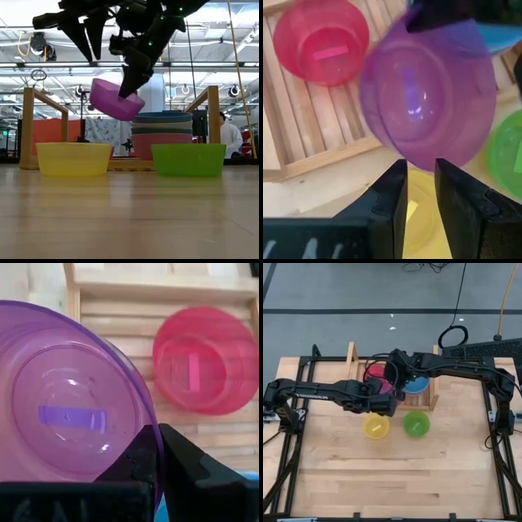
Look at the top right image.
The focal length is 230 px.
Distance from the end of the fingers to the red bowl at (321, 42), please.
About 29.6 cm straight-line.

